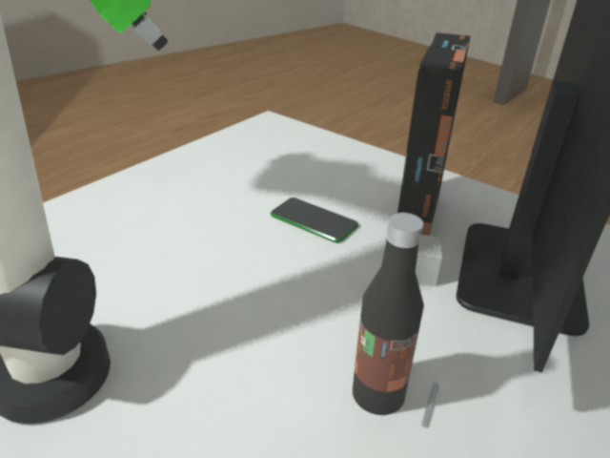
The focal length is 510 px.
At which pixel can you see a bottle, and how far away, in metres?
[390, 322], 0.471 metres

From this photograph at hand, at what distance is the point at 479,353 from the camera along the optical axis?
0.625 m

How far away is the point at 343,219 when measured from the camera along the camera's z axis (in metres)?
0.852

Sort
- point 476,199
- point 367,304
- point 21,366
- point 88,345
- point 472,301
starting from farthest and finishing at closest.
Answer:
point 476,199, point 472,301, point 88,345, point 21,366, point 367,304

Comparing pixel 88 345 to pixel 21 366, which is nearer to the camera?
pixel 21 366

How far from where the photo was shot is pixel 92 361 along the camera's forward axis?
557mm

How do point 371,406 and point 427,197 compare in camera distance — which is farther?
point 427,197

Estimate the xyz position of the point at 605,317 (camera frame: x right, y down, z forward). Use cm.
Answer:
(40.5, 11.9, 68.3)

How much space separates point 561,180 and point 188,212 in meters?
0.579

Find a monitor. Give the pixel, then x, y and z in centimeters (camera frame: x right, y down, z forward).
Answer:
(553,200), at (29.3, -3.3, 59.8)

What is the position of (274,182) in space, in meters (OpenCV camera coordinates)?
(-0.057, -0.088, 0.969)

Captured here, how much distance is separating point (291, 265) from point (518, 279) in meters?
0.329

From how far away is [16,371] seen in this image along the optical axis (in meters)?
0.523

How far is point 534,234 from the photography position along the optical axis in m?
0.682

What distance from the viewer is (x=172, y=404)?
55.5 cm

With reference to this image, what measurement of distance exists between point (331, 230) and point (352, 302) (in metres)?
0.165

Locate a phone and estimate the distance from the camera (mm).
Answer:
[315,219], 850 mm

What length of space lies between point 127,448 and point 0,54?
38.0cm

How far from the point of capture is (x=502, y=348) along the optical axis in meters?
0.632

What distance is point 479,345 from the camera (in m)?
0.635
